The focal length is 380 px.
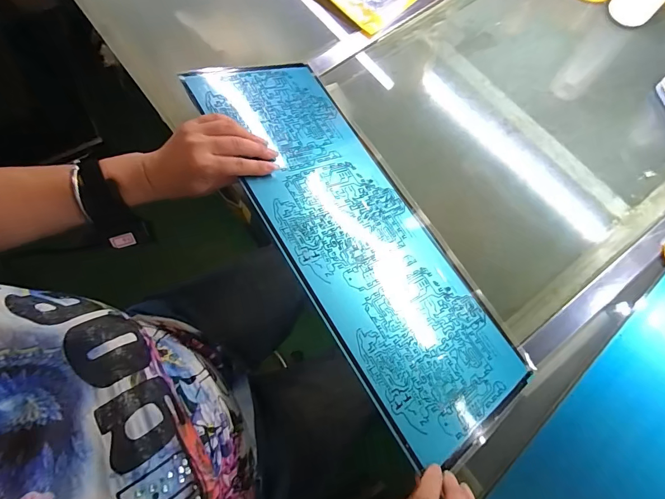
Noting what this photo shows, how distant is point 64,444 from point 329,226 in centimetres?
30.9

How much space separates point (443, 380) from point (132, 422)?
0.971 feet

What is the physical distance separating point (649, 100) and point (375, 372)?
59.7 cm

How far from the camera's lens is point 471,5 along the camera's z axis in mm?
628

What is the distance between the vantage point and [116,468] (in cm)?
21.3

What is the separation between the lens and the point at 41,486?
0.19m

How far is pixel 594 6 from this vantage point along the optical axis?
63.5 centimetres

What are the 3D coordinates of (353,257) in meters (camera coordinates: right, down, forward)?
(0.024, 0.009, 0.438)

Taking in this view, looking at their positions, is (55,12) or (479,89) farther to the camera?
(55,12)

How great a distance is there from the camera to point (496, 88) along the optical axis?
23.04 inches

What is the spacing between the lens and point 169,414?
0.25m

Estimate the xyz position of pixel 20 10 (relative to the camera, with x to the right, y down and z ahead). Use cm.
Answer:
(-89.6, -68.7, 109.0)

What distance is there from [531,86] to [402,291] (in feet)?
1.33

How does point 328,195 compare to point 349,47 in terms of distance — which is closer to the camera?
point 328,195

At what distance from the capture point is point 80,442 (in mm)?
208

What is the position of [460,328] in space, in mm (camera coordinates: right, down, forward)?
(151, 93, 446)

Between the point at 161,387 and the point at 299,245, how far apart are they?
20.2 centimetres

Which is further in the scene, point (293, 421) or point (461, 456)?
point (293, 421)

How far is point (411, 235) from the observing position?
48.9 cm

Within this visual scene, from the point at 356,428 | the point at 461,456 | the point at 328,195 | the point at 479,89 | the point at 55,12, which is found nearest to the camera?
the point at 461,456

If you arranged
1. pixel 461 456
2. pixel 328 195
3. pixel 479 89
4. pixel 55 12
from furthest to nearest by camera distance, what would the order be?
pixel 55 12 → pixel 479 89 → pixel 328 195 → pixel 461 456

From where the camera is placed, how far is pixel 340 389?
55.9cm

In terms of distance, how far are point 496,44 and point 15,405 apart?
0.71 meters
